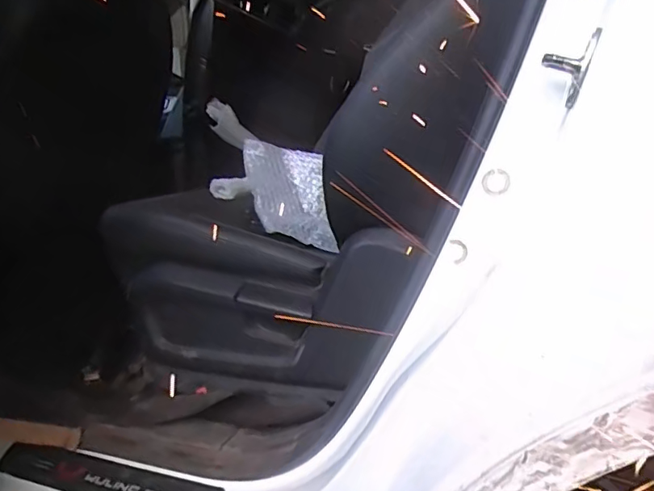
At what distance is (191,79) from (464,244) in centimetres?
79.3

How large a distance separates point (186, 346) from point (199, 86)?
57.3 centimetres

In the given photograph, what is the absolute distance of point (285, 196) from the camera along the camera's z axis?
0.969 m

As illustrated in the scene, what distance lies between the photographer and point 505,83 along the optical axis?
48.6 centimetres

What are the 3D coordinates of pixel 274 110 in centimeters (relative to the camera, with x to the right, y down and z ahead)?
(-12.6, -32.6, 128.2)

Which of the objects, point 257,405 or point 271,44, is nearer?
point 257,405

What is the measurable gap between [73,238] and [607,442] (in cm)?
129.0

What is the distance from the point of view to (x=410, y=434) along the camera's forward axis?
1.685 ft

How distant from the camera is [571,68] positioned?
0.427m

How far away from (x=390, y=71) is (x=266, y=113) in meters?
0.703

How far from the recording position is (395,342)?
22.95 inches

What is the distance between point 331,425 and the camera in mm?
631

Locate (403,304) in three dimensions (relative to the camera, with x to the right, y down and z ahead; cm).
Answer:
(8.1, 6.2, 56.6)

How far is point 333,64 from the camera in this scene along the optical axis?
164.6 cm

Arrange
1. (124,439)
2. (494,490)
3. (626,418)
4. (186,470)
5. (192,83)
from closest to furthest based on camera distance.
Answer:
1. (626,418)
2. (494,490)
3. (186,470)
4. (124,439)
5. (192,83)

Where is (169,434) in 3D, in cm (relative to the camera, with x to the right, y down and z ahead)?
(-24.2, 29.1, 81.8)

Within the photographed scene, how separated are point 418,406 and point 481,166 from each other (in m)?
0.239

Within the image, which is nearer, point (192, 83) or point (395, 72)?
point (395, 72)

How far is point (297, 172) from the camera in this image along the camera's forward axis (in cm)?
99.7

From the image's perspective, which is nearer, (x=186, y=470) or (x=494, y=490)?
(x=494, y=490)

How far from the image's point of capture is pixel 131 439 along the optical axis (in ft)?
2.751

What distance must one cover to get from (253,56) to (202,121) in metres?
0.191

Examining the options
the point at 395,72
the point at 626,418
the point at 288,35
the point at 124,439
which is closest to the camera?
the point at 626,418
